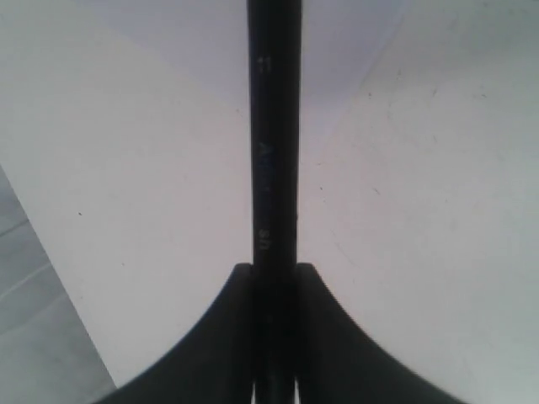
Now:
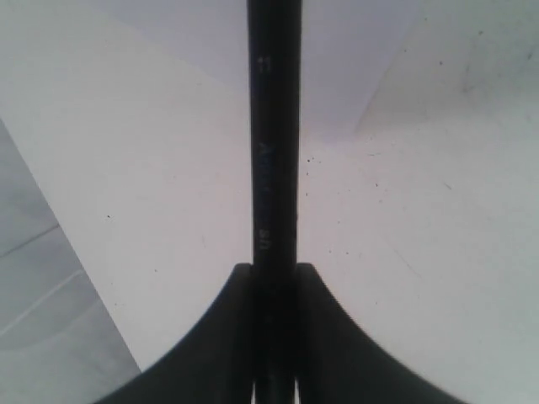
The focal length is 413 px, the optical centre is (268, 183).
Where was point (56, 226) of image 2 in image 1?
[25, 222]
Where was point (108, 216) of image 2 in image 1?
[79, 213]
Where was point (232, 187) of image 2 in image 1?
[200, 187]
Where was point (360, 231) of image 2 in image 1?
[310, 227]
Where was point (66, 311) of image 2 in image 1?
[30, 306]
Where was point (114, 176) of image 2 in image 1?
[88, 175]
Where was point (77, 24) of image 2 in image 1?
[60, 35]
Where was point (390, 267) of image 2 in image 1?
[334, 259]
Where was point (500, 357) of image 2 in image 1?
[422, 335]
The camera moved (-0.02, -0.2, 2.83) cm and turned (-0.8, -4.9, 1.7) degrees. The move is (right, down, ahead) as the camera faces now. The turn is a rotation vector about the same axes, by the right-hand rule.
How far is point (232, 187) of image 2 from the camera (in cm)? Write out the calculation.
Same point in image 1: (200, 187)
Lens distortion: small
With the camera's turn undone = (200, 187) rotated by (0.8, 4.9, -1.7) degrees = (236, 183)
Disparity in x = 236 - 232 = 4 px, too small to triangulate
Estimated depth: about 21.2 cm
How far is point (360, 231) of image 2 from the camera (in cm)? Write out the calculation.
Same point in image 1: (310, 227)
Lens distortion: small
With the camera's turn undone = (310, 227) rotated by (0.8, 4.9, -1.7) degrees = (347, 220)
Disparity in x = 347 - 360 = -13 px
Pixels from centre = 347 - 268 = 79 px
Depth = (focal length * move right - pixels from centre * move ahead) / disparity = (413 * (-0.02) - 79 * 2.83) / (-13) = (-8.26 - 223.57) / (-13) = -231.83 / (-13) = 17.8 cm
